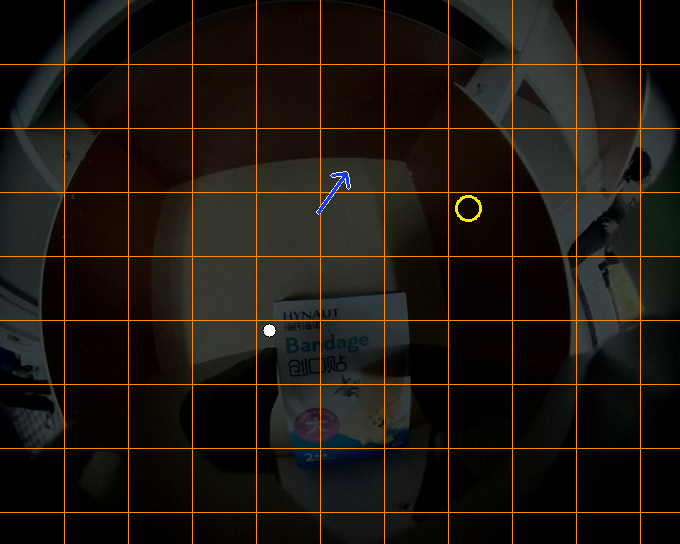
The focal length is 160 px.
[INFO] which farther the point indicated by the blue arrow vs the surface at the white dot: The point indicated by the blue arrow.
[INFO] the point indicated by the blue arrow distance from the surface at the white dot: 15.4 centimeters.
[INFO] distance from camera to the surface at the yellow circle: 10.4 centimeters.
